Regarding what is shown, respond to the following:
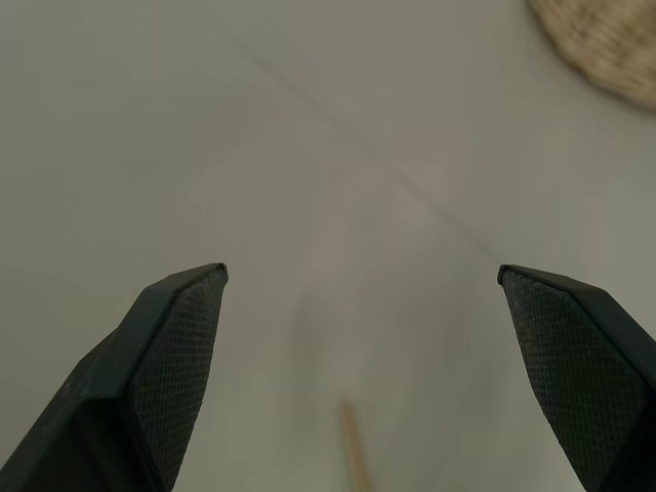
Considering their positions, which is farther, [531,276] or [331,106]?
[331,106]

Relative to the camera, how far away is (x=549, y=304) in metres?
0.08

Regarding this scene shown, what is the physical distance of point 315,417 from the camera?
177 mm

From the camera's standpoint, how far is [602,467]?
0.07 metres

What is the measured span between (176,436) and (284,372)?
0.11 meters

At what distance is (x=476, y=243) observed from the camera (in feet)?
0.76

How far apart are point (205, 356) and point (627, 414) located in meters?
0.07

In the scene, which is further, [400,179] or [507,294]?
[400,179]

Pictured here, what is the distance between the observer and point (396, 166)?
9.64 inches

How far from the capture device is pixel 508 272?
0.327 ft

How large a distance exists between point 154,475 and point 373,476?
13.4 centimetres

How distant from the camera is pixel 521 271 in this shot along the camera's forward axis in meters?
0.09

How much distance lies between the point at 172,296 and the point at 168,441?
0.079 ft

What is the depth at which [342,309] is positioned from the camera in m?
0.20

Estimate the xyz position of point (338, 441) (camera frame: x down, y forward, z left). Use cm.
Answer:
(8.4, 17.6, -0.5)

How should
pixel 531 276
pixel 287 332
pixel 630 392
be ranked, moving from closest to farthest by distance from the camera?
pixel 630 392
pixel 531 276
pixel 287 332

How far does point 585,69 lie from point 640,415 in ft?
1.14

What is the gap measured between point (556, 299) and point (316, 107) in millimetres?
200

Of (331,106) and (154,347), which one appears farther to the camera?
(331,106)

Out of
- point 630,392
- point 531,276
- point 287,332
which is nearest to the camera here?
point 630,392

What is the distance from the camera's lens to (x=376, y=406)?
0.602ft

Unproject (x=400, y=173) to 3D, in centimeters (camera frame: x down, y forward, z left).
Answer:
(-4.4, 24.4, -4.3)

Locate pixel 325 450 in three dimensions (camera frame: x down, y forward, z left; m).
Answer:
(0.087, 0.173, 0.001)
